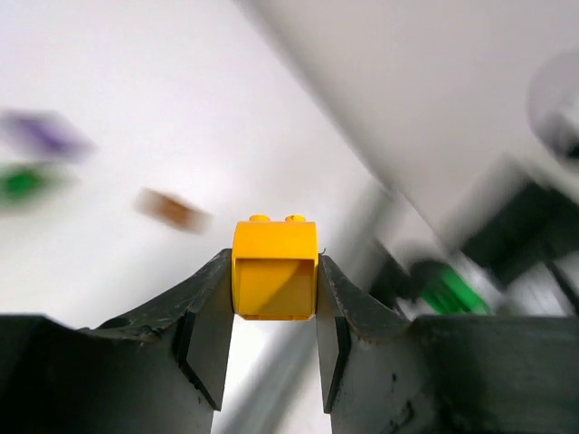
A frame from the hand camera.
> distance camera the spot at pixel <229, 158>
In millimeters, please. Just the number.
558
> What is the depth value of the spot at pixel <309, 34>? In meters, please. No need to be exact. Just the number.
0.78
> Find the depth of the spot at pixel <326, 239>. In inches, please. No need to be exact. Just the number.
25
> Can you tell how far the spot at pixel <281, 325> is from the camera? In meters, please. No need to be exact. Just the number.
0.51
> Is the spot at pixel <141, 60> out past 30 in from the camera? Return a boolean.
False
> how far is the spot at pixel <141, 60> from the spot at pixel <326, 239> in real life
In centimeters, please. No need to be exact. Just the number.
41
